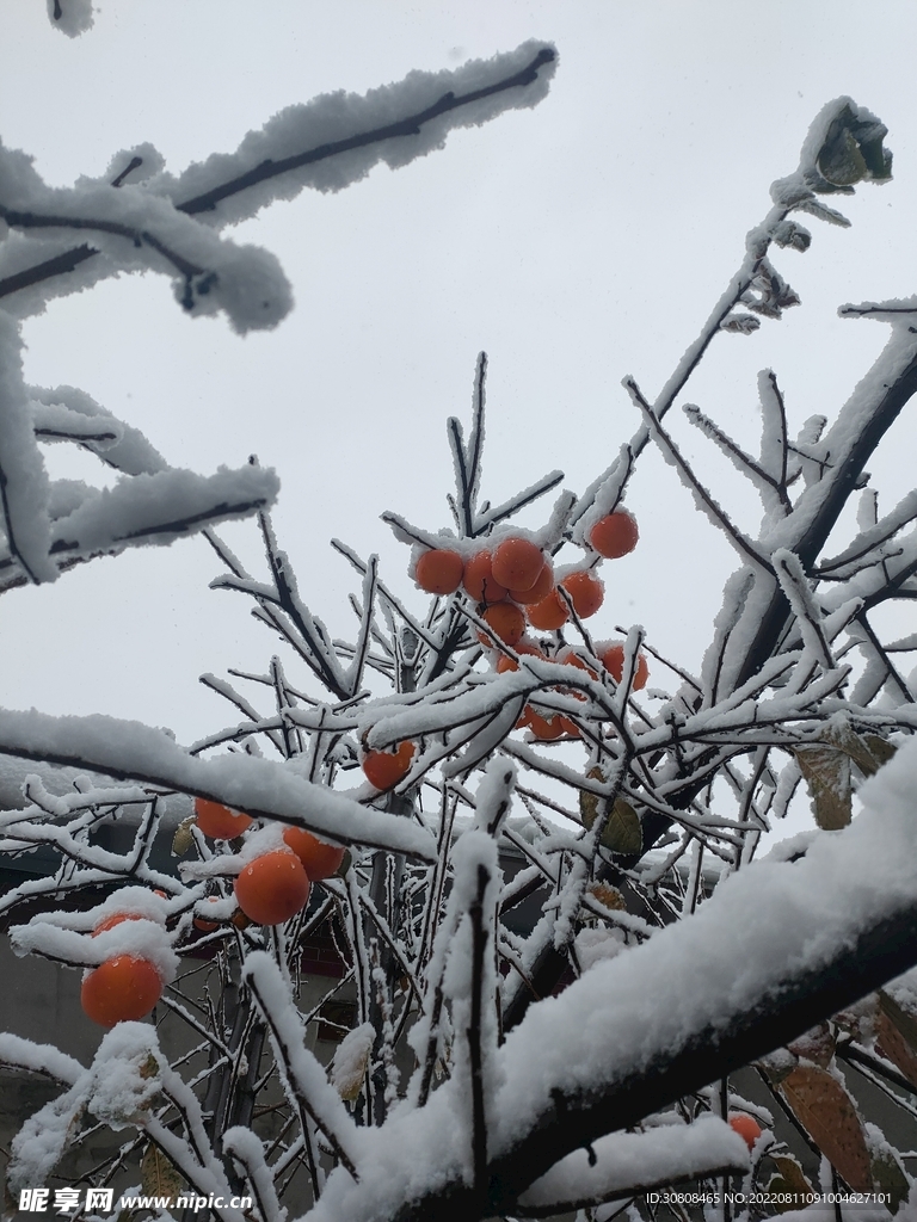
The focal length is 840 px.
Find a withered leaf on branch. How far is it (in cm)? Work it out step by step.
Position in the image: (830, 1122)
Edges: (799, 1066), (869, 1189)
Apparent size = √((869 − 799)² + (1189 − 1066)²) = 142 px
True size ≈ 10.8 cm
Distance = focal length × true size ÷ apparent size = 840 × 10.8 ÷ 142 = 63.9 cm
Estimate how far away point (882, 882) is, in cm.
37.8
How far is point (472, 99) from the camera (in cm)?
37.9
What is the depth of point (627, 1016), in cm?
39.7
